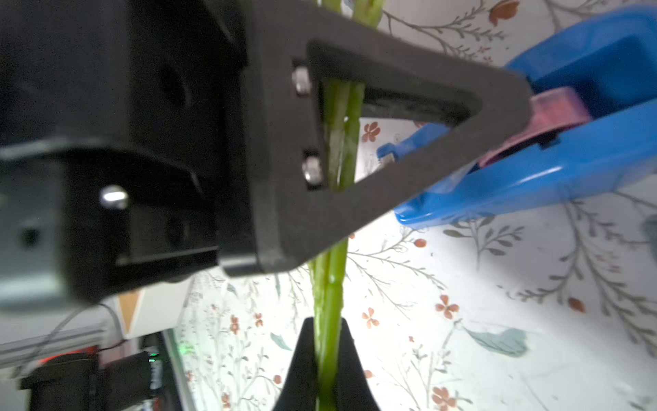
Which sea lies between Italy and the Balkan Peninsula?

The Adriatic Sea lies between Italy and the Balkan Peninsula.

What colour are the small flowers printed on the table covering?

The small printed flowers are a reddish orange.

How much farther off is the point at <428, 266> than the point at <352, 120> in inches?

3.1

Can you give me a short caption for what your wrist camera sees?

A dark gripper holds something thin and green above a table with a floral-patterned covering.

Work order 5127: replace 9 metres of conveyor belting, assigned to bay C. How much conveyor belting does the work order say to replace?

9 metres

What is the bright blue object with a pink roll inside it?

A tape dispenser

